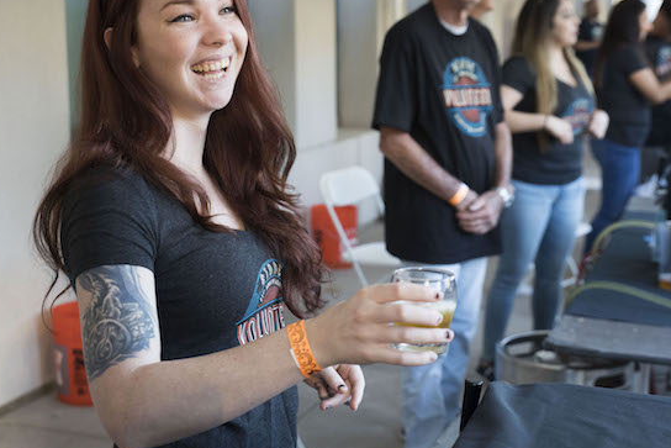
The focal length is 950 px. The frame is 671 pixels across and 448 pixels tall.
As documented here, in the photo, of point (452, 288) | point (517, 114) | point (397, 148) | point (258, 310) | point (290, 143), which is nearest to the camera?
point (452, 288)

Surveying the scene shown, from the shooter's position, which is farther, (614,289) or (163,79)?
(614,289)

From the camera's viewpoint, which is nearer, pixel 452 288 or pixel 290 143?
pixel 452 288

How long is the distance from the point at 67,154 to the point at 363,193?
12.9 ft

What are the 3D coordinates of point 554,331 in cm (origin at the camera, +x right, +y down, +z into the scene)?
(58, 28, 252)

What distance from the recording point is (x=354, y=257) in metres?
4.65

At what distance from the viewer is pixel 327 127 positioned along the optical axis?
7756mm

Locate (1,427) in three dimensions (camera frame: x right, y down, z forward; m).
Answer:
(-1.37, 0.84, 3.89)

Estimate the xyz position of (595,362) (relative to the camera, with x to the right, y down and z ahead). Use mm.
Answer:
(873, 464, 3222)

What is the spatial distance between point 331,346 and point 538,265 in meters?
3.37

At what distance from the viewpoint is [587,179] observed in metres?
10.2

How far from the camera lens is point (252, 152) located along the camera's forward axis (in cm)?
150

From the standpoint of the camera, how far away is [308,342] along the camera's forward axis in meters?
1.00

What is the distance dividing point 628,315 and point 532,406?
4.56 feet

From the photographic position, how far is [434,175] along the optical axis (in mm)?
3048

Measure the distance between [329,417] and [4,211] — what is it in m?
1.60

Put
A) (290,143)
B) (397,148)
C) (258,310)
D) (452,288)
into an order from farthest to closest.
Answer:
1. (397,148)
2. (290,143)
3. (258,310)
4. (452,288)

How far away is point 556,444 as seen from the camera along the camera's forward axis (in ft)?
4.02

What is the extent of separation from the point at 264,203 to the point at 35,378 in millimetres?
3094

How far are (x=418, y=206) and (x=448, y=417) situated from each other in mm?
763

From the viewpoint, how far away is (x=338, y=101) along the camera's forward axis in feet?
29.6

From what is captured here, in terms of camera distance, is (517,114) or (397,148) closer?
(397,148)

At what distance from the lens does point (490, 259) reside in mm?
7009
